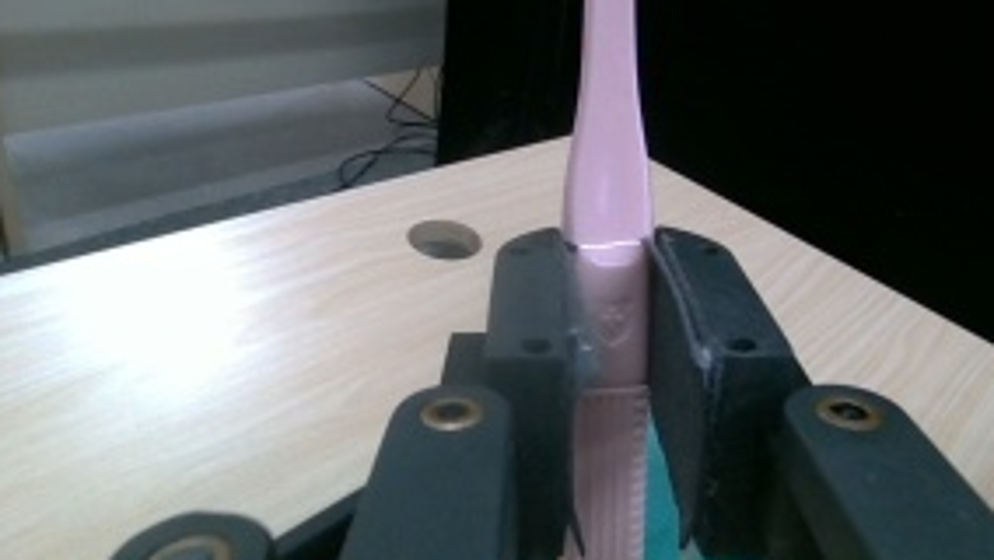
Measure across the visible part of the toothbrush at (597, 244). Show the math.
True size ≈ 1.0 cm
Edge pixels: (567, 244), (644, 245)
Size in pixels = √((644 − 567)² + (245 − 244)²) = 77 px
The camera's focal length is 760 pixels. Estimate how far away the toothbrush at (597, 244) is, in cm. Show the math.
Distance = focal length × true size ÷ size in pixels = 760 × 1.0 ÷ 77 = 9.9 cm
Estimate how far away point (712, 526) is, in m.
0.079
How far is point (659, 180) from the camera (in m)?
0.645
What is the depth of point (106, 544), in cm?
28.0
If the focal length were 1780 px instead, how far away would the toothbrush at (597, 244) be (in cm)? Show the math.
Distance = focal length × true size ÷ size in pixels = 1780 × 1.0 ÷ 77 = 23.1 cm
